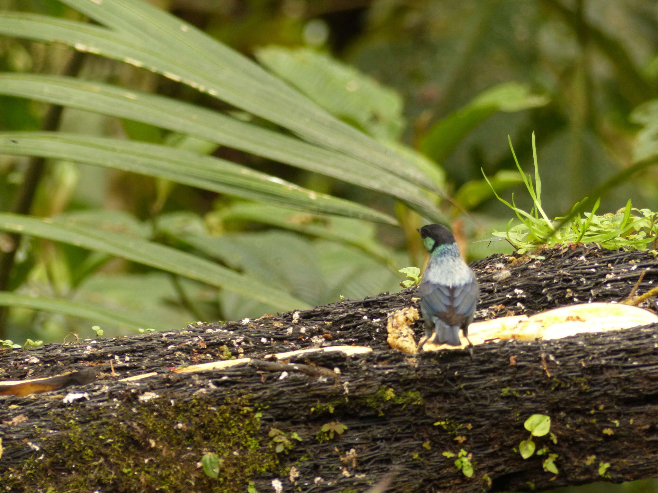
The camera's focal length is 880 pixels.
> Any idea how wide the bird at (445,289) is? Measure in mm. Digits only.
58
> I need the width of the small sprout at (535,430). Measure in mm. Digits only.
33
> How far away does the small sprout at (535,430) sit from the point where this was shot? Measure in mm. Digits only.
796
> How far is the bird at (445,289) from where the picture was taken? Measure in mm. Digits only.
838
